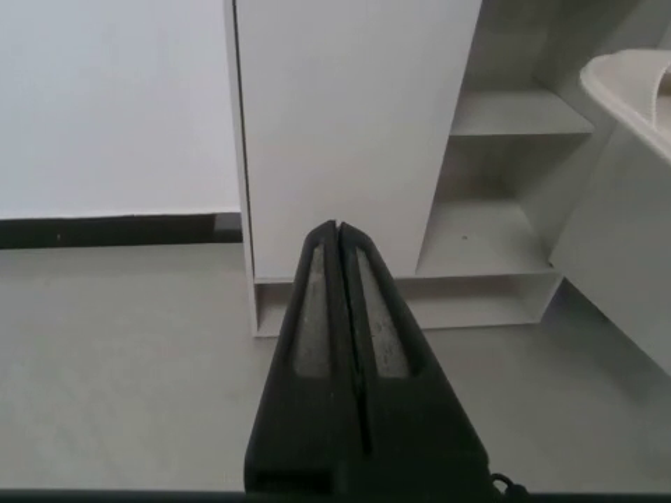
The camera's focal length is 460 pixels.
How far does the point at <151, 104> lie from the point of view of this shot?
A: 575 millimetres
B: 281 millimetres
A
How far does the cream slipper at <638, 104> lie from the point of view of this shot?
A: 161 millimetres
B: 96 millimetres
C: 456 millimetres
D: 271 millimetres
D
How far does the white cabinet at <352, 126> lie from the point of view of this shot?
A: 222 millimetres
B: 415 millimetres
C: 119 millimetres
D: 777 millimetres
B
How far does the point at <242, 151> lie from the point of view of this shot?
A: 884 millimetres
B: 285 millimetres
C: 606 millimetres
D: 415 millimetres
D
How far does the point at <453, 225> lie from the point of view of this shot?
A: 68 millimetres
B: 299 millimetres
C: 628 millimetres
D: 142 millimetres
C
